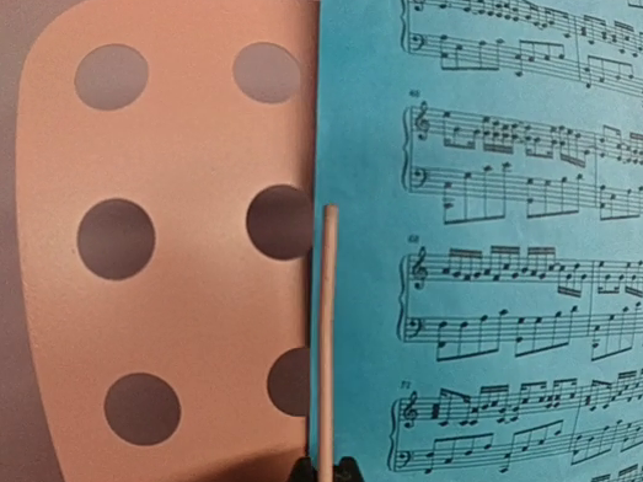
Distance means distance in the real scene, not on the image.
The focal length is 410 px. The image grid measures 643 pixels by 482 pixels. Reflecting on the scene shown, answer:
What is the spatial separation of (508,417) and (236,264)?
3.42 inches

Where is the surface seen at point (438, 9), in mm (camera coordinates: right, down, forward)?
(35, -71, 109)

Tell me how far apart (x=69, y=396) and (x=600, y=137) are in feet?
0.548

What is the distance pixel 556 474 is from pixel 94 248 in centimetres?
15.0

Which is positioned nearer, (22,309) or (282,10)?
(22,309)

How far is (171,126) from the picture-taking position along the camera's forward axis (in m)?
0.101

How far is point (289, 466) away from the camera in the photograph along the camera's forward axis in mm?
103

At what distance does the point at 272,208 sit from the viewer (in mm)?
108

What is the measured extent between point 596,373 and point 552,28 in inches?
4.33

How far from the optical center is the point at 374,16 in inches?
4.30

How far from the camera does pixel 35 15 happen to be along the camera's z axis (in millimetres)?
89

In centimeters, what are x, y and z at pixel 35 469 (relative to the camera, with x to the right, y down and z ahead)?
(-7.8, 6.1, 8.1)

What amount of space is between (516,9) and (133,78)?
11.7 cm

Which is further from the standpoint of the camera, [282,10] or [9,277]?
[282,10]

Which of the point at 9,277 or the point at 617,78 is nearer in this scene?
the point at 9,277

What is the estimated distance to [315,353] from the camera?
10.2cm

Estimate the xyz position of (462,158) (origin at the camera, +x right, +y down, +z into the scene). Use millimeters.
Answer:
(37, -22, 103)

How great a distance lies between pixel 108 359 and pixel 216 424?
0.033m

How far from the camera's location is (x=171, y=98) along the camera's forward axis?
101 millimetres

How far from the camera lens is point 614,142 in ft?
0.342

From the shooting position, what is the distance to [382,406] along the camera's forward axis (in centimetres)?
10.1
